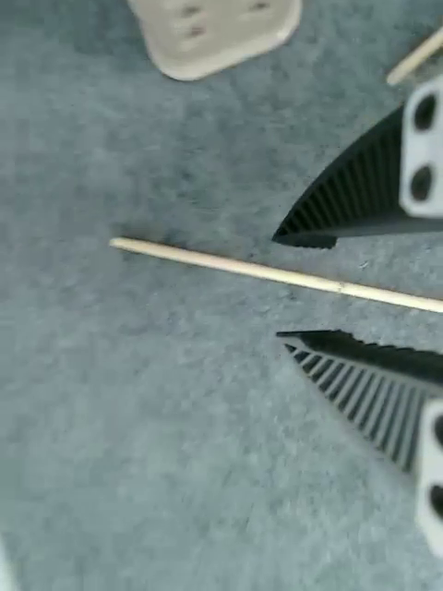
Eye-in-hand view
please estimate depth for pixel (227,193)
20.5 centimeters.

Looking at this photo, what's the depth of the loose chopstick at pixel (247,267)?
20.8 centimeters.

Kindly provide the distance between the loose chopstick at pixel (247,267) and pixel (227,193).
3.8 centimeters.

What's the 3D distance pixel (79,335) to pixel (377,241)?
16.2 centimeters.

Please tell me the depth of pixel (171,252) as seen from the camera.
21.1 centimeters.

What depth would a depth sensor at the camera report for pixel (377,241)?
20.1 centimeters.

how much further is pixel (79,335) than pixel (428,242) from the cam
3.1 centimeters.

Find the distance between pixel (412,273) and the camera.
20.1 centimeters.

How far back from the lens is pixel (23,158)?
21.6 centimeters.

